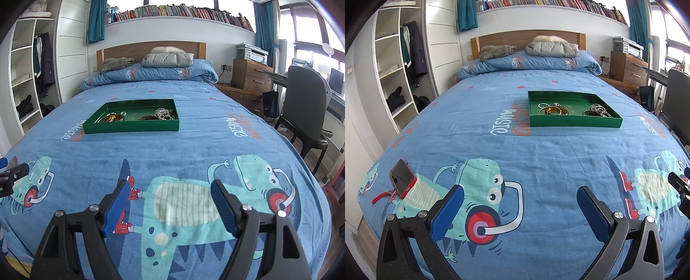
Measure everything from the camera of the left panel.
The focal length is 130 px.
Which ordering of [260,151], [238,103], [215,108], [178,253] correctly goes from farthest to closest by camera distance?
1. [238,103]
2. [215,108]
3. [260,151]
4. [178,253]

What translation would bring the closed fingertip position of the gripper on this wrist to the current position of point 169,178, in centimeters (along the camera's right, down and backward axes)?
(-0.4, 2.5, -10.8)

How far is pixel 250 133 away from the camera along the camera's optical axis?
370mm

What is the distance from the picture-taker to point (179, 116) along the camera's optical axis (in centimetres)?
46.6

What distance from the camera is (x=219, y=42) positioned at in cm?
138.3

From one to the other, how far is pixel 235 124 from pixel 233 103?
33.4 cm

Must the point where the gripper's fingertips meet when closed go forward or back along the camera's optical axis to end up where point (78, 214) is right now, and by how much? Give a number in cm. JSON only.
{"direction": "back", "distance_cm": 6.8}

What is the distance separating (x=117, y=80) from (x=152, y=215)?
4.697 ft

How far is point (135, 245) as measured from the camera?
0.139 m

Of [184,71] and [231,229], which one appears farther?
[184,71]

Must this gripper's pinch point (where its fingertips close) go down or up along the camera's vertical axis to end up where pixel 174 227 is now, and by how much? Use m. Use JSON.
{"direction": "down", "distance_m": 0.083}

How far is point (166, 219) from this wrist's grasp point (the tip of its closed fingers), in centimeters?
8.9

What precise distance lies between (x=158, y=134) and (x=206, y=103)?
37.0 centimetres

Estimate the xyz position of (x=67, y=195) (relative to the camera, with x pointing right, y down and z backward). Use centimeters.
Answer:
(-20.6, 10.1, -19.0)

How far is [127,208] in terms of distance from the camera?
187 millimetres

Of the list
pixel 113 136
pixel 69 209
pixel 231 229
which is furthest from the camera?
pixel 113 136

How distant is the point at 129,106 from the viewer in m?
0.537

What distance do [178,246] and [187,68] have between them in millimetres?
1436

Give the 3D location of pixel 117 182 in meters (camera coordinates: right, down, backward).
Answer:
(-0.099, 0.068, -0.224)

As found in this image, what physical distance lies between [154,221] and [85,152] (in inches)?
9.78

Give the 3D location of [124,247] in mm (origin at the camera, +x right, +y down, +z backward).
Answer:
(-64, 141, -134)

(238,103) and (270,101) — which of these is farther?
(270,101)

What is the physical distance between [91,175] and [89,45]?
222.8 centimetres

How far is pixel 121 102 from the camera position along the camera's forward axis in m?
0.526

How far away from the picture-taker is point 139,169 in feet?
0.827

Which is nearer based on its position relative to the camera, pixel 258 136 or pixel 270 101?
pixel 258 136

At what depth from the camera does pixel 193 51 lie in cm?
145.1
